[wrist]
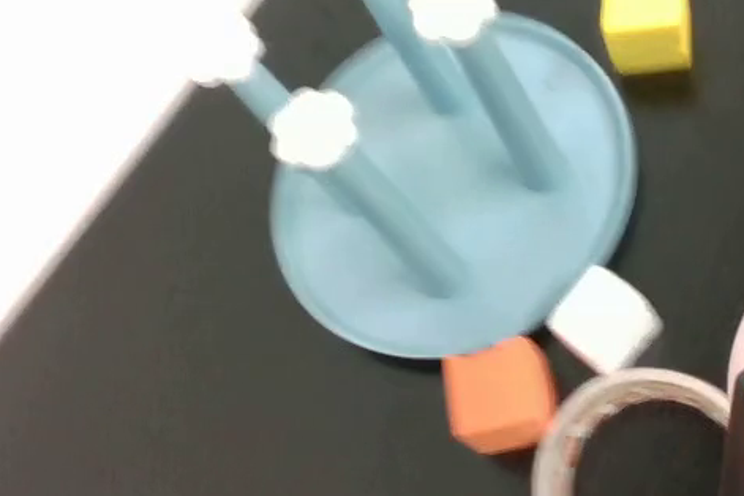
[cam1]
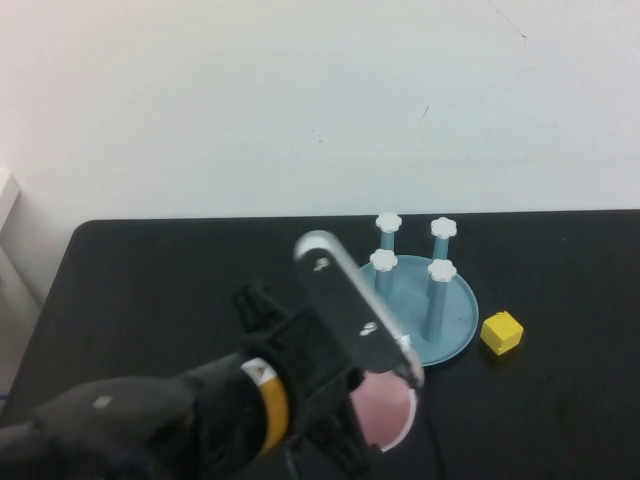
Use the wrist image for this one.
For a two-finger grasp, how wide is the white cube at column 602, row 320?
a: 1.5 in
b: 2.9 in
a
